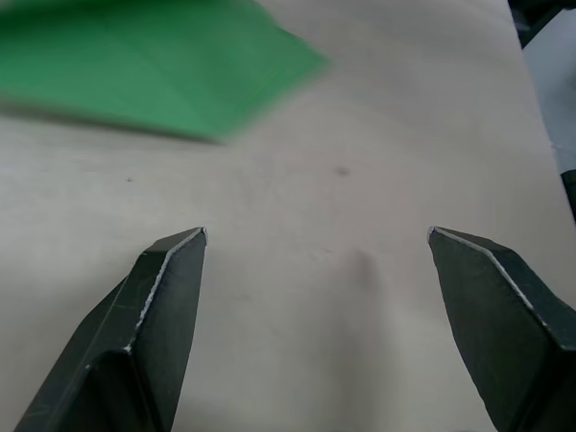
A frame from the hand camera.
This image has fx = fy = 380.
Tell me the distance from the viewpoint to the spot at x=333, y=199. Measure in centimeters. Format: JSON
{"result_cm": 13.6}
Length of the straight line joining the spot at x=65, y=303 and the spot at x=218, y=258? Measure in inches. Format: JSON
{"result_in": 1.6}
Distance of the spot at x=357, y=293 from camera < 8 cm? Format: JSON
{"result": false}
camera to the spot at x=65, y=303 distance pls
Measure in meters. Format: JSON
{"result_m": 0.093}
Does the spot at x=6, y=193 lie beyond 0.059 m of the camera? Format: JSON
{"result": true}
